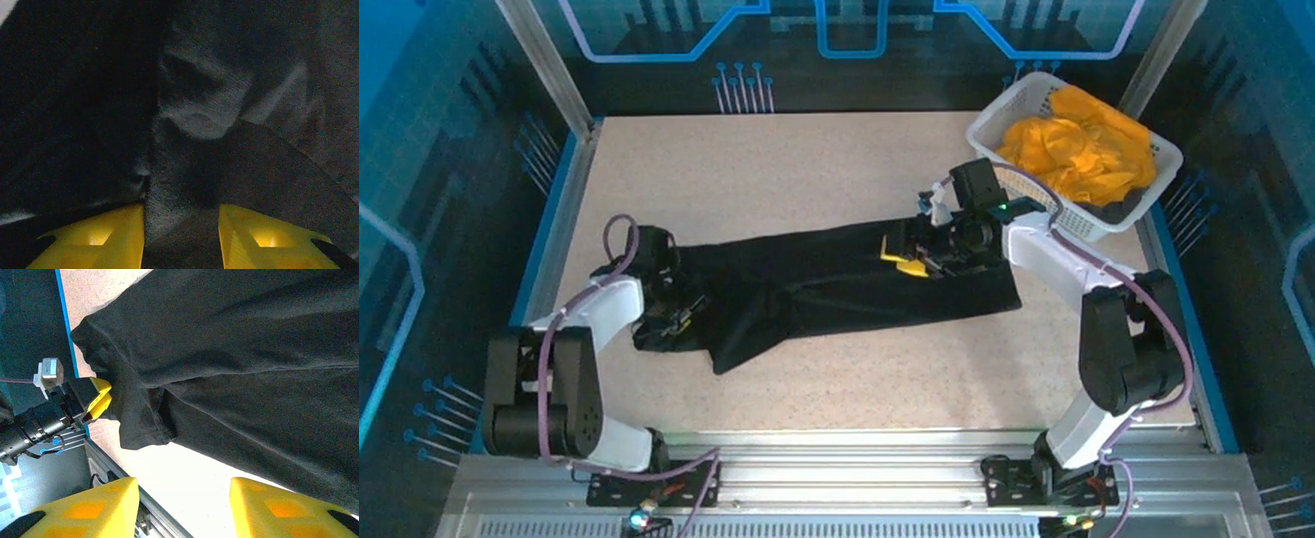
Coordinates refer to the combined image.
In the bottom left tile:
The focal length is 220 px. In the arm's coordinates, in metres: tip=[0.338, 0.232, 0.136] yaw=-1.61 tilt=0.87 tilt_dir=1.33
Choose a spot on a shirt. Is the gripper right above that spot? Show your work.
Shirt: pixel (236, 353)
Spot straight below the gripper: (304, 417)
Gap right in the image ≈ -0.066 m
Gap up in the image ≈ 0.045 m
Image right, in the arm's axes = (cos(yaw), sin(yaw)) = (cos(-1.61), sin(-1.61)) = (-0.039, -0.999)
Image up, in the arm's axes = (-sin(yaw), cos(yaw)) = (0.999, -0.039)
Move = gap right × image right + gap up × image up = -0.066 × (-0.039, -0.999) + 0.045 × (0.999, -0.039) = (0.048, 0.064) m
New position = tip + move = (0.338, 0.232) + (0.048, 0.064) = (0.386, 0.296) m
Length of the move = √(0.048² + 0.064²) = 0.080 m
Lined up (within 0.02 m)? 0.080 ≥ 0.02, so no
